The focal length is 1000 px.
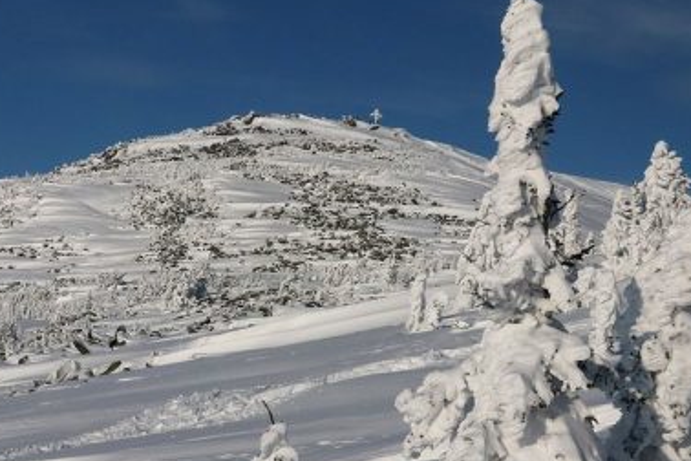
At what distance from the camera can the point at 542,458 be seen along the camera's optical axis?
11.2m

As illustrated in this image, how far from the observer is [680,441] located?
13416mm

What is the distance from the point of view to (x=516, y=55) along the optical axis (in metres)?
11.9

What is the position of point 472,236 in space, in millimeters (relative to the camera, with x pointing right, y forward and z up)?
(1553, 12412, -97)

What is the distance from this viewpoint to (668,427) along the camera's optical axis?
13.3m

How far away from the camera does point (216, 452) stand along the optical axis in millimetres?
24081

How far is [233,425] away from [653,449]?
678 inches

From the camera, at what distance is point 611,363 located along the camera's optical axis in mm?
13304

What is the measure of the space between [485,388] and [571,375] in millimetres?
964

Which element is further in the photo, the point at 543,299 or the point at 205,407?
the point at 205,407

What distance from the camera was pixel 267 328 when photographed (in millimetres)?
52695

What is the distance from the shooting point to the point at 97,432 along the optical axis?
30.4 m

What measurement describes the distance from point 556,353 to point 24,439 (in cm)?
2286

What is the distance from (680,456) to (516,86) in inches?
219

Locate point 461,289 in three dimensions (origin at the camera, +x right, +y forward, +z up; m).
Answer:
(1.31, 11.37, -0.69)

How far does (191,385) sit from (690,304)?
25.5m

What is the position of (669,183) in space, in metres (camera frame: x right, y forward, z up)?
(18.15, 57.33, 2.50)

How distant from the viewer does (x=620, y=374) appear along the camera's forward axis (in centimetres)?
1351

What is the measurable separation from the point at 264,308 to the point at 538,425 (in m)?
62.3
